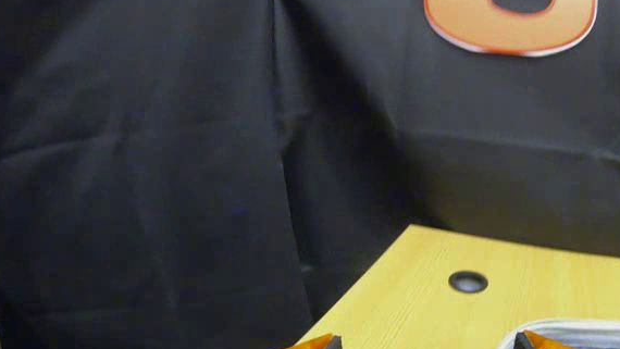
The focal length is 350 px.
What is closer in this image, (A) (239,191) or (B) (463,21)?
(B) (463,21)

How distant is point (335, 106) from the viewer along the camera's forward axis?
1.895ft

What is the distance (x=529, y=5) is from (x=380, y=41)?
23.7 centimetres

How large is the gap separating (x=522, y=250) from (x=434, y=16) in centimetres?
42.7

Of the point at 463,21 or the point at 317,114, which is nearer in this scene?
the point at 463,21

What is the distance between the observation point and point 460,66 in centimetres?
44.4

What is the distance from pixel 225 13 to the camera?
21.69 inches

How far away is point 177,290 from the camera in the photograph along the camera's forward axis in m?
0.590

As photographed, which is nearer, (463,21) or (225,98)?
(463,21)

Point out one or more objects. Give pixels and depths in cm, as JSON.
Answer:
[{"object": "wooden table", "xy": [397, 310], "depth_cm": 32.2}]

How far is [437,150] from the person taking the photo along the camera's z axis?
0.493 m

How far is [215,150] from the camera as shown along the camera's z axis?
1.916 feet

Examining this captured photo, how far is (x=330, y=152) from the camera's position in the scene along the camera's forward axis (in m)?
0.604

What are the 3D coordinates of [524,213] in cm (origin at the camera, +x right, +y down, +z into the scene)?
(31.3, 6.6, 43.2)

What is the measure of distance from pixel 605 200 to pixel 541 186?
4.03 inches

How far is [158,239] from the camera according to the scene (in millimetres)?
573

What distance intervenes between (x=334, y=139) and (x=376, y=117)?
3.67 inches

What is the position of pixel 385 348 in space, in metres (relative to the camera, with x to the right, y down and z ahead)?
(0.055, 0.176, 0.267)
